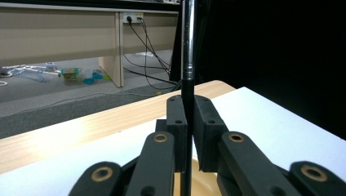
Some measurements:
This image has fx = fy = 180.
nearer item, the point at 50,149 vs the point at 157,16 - the point at 50,149
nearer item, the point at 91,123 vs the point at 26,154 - the point at 26,154
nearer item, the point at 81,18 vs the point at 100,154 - the point at 100,154
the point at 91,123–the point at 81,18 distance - 1155mm
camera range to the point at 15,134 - 1116mm
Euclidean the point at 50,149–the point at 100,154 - 95mm
